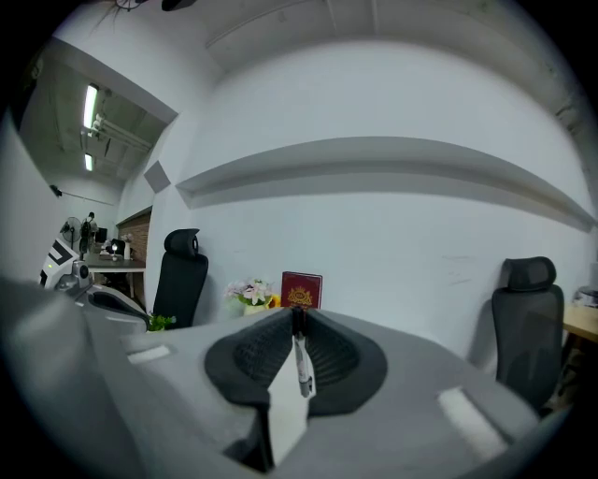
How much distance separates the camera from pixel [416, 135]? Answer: 14.1 in
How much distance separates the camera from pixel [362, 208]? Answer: 21.7 in
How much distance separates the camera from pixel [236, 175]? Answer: 28.6 in
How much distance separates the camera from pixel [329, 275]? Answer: 22.2 in
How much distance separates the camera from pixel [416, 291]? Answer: 17.8 in
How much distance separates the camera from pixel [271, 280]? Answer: 25.1 in
